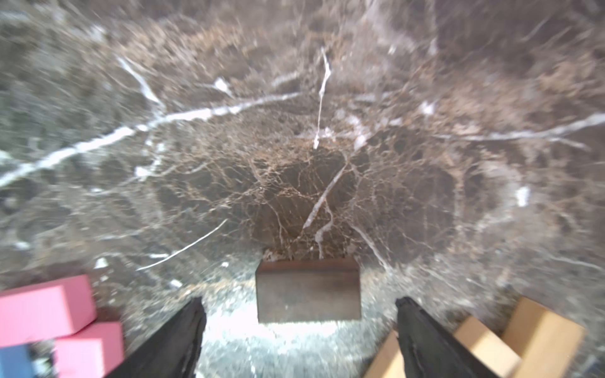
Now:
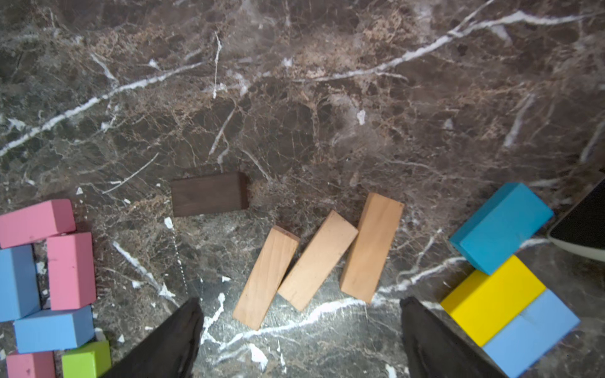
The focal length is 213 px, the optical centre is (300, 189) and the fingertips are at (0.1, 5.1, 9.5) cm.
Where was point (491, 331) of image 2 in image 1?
out of view
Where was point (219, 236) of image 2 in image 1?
[312, 339]
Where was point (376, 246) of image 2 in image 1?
out of view
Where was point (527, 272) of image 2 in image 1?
out of view
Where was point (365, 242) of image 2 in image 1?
[528, 373]
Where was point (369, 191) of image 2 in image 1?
[521, 295]
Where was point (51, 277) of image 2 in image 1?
out of view
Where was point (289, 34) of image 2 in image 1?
[434, 67]
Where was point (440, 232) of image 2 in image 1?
out of view
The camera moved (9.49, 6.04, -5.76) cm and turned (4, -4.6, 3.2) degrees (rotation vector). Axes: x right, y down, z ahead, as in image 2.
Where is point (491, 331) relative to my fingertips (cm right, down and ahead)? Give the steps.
Same point in image 1: out of view, so can't triangulate
Depth by eye ≈ 15.0 cm
Right of the camera ≈ 13.6 cm
Down from the camera ≈ 9.4 cm
Offset = (right, down, depth) − fingertips = (13.6, 9.4, 15.0) − (0.1, 5.1, 9.5) = (13.5, 4.3, 5.5) cm
Between the fingers? no
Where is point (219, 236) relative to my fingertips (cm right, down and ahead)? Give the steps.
Same point in image 1: (312, 339)
Lens distortion: small
With the camera's turn undone = (312, 339) rotated by (-4, 4.6, -3.2) degrees = (340, 363)
Disparity in y = 363 − 236 = 127 px
Pixels from centre = 363 − 189 = 174 px
Depth = (focal length × move down − pixels from centre × move ahead) ÷ disparity = (213 × 6.04 − 174 × (-5.76)) ÷ 127 = (1286.52 − (-1002.24)) ÷ 127 = 2288.76 ÷ 127 = 18.0 cm
Right of the camera ≈ -6.8 cm
Down from the camera ≈ 3.7 cm
Offset = (right, down, depth) − fingertips = (-6.8, 3.7, 18.0) − (0.1, 5.1, 9.5) = (-6.9, -1.4, 8.5) cm
Between the fingers? no
